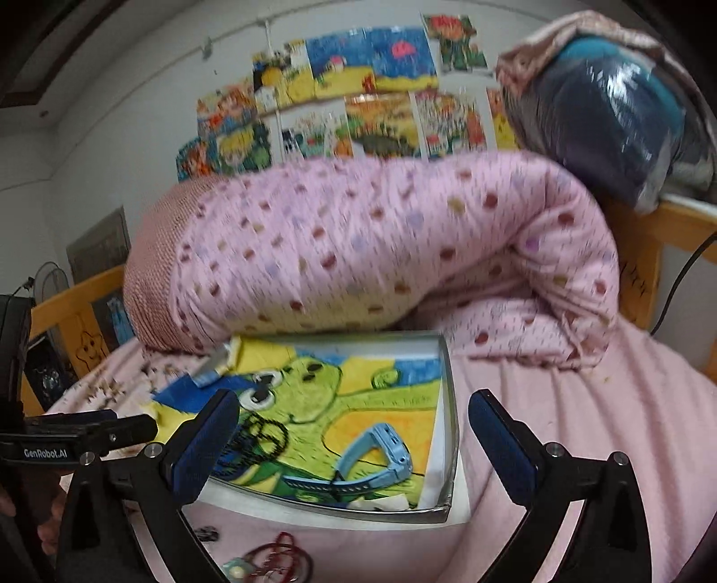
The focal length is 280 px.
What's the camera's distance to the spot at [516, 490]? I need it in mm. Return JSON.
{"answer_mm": 61}
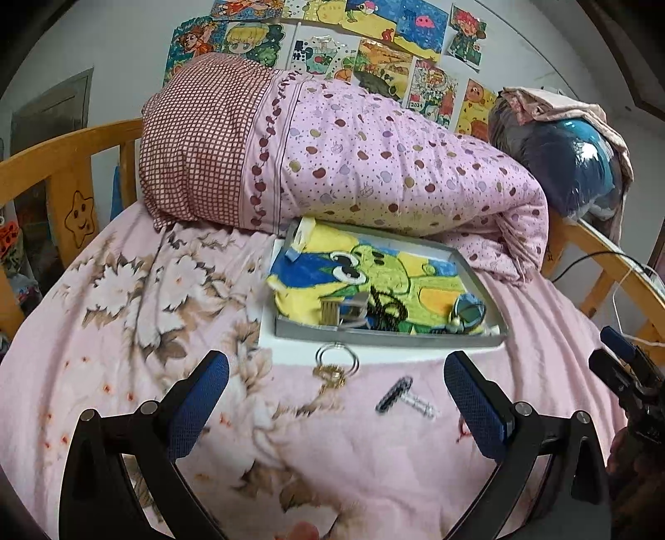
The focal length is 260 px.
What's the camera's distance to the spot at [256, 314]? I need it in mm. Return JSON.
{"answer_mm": 303}
